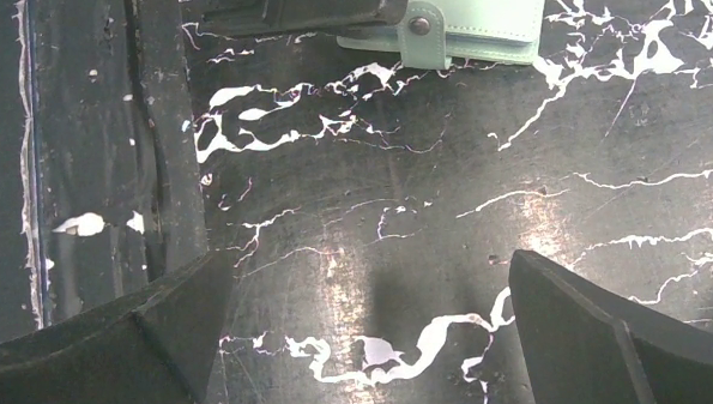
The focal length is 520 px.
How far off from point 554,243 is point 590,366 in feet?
0.512

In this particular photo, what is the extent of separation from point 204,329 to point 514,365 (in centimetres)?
15.9

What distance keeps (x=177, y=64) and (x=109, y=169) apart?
0.072 metres

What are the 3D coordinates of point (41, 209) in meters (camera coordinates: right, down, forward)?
(-0.180, 0.004, 0.301)

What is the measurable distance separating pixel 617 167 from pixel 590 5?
84mm

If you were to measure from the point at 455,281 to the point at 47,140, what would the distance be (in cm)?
25.0

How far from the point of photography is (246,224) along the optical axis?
273 millimetres

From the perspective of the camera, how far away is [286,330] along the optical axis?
0.260 meters

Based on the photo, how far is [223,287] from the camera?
0.144m

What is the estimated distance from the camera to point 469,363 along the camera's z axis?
9.42 inches

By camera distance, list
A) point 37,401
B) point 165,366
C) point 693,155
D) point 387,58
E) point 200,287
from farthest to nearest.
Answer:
point 387,58, point 693,155, point 200,287, point 165,366, point 37,401

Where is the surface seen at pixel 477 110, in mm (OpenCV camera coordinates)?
(61, -46, 258)

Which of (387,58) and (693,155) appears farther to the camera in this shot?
(387,58)

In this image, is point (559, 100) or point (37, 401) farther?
point (559, 100)

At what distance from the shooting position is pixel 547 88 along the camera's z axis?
252 mm

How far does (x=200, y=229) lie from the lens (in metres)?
0.280

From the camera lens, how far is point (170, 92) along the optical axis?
0.300 m

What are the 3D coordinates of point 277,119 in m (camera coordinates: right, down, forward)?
(-0.042, -0.044, 0.280)

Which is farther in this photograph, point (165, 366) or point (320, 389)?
point (320, 389)

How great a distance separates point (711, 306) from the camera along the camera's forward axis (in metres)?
0.222

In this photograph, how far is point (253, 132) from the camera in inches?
11.07

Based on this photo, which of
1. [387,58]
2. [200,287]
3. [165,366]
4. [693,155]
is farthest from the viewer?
[387,58]

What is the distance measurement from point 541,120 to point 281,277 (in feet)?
0.495
